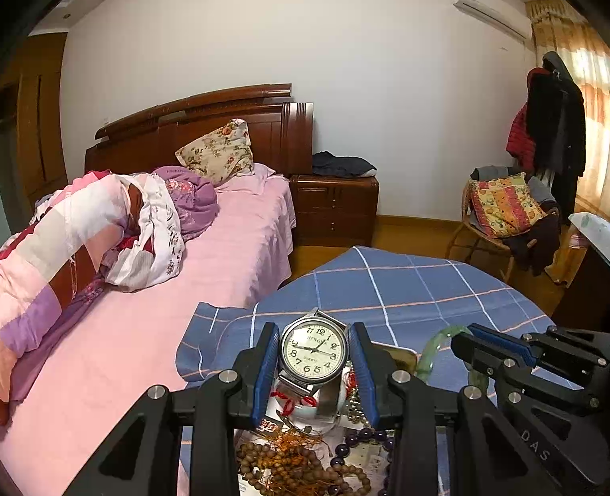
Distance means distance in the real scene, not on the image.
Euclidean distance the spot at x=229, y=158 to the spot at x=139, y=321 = 41 inches.
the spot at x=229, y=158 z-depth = 50 inches.
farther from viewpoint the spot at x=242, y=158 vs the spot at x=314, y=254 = The spot at x=314, y=254.
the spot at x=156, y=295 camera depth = 22 inches.
